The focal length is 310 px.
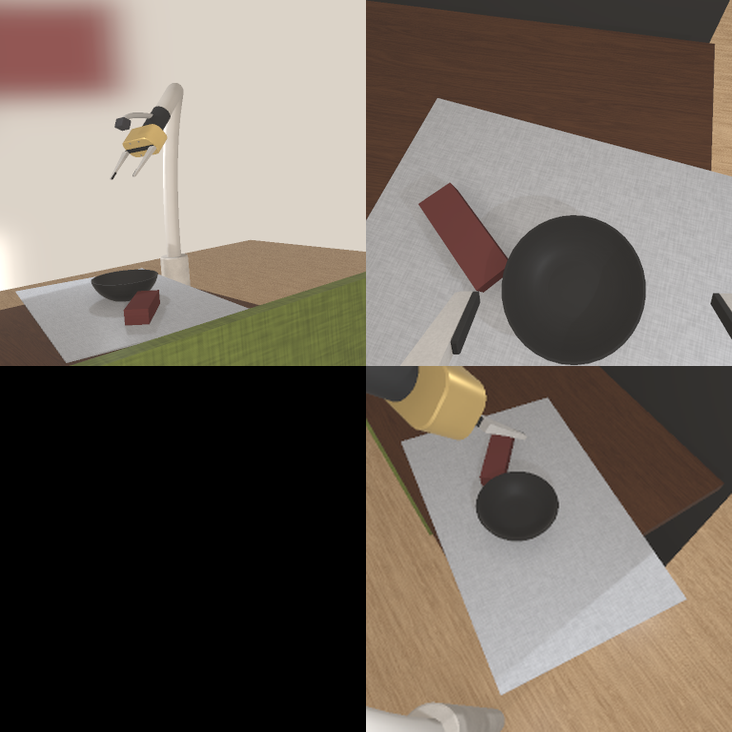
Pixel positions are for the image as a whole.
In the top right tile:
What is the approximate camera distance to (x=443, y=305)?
15.22 inches

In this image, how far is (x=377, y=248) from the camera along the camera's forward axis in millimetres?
425

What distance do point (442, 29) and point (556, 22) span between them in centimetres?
22.2

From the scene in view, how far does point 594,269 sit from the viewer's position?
1.252 ft

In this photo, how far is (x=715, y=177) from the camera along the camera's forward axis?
421 mm

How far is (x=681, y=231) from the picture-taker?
0.394 metres

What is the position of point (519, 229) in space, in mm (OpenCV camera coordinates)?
(-39, 64, 417)

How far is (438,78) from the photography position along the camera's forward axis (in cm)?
53.9

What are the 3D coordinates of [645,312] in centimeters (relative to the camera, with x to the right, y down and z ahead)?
(11.7, 15.8, 35.9)

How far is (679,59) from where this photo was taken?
1.690 ft

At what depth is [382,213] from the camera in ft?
1.459

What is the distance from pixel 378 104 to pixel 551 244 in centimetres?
36.9

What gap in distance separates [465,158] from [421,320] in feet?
0.735
